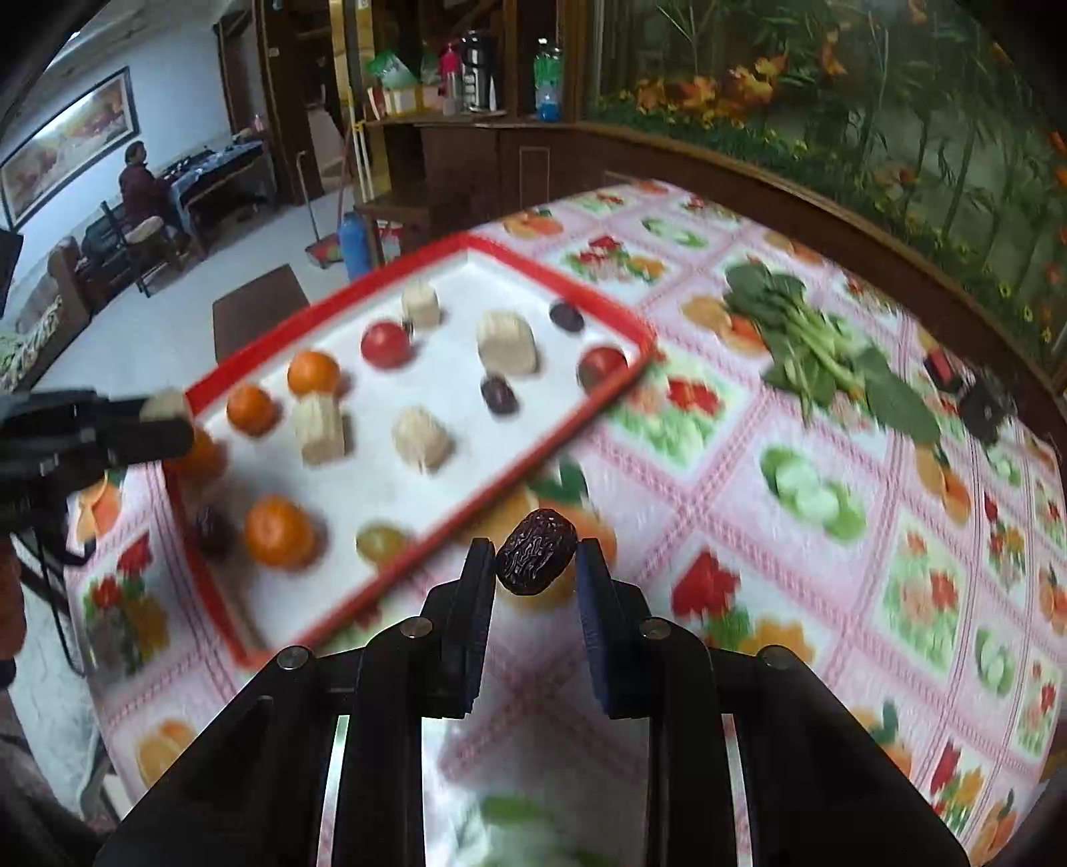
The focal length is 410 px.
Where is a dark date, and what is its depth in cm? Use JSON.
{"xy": [539, 549], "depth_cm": 11.3}
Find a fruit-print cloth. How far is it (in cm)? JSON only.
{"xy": [746, 537], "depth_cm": 19.3}
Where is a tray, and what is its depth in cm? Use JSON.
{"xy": [265, 609], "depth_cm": 16.3}
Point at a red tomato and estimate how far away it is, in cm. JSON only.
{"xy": [387, 344], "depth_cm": 24.4}
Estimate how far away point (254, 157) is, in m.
2.126
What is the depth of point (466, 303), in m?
0.306
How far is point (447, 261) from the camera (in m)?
0.327
